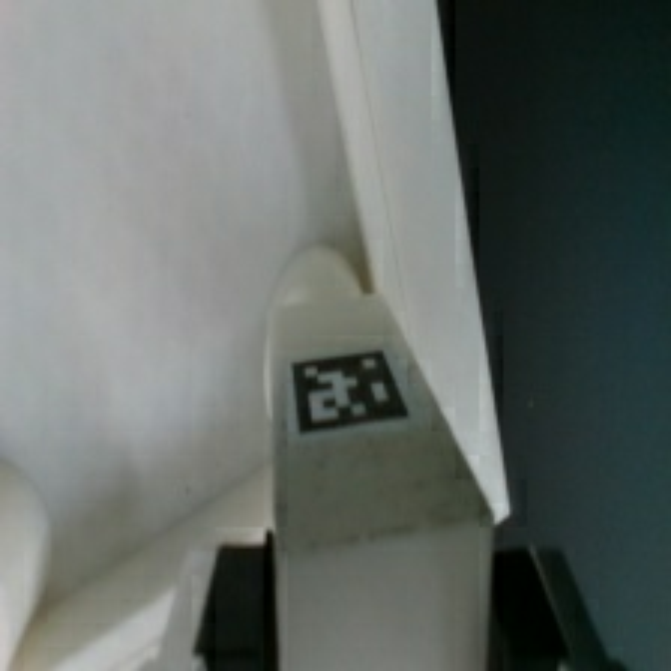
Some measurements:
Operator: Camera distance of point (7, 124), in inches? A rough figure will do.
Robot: 5
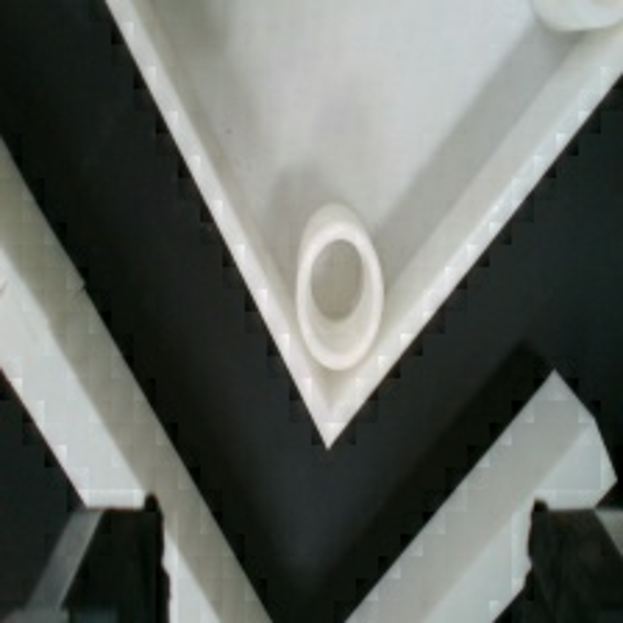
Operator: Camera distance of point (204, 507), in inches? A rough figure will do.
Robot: 8
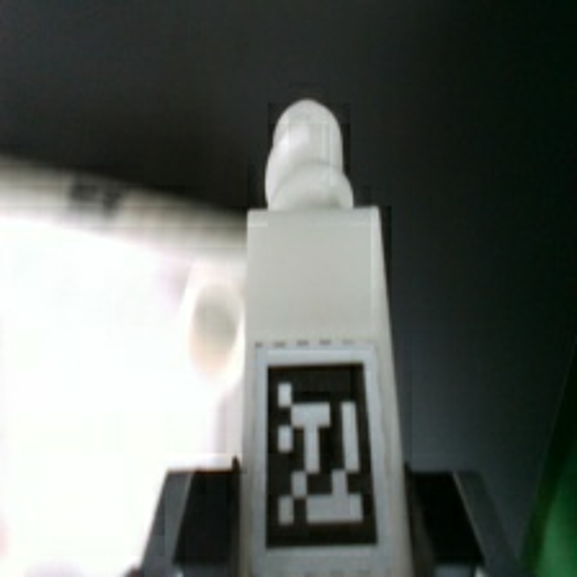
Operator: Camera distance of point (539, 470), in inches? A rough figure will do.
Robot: 10
